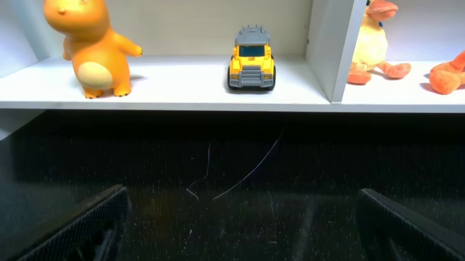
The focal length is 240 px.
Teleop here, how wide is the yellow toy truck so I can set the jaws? My estimate is 54 millimeters.
